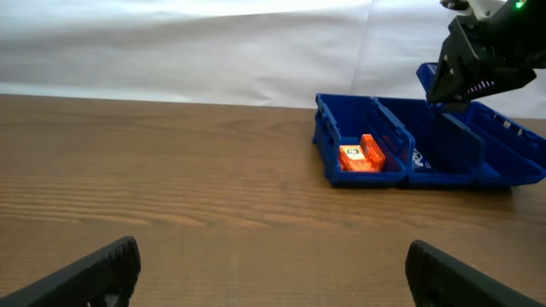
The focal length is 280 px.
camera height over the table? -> It's 241mm up.
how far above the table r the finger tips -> The drop is 159mm.
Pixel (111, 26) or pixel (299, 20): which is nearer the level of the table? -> It's pixel (111, 26).
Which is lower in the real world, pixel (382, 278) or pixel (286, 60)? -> It's pixel (382, 278).
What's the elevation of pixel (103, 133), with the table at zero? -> It's 0mm up.
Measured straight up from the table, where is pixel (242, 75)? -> Its height is 69mm.
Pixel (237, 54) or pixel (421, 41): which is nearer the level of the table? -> Pixel (237, 54) is lower.
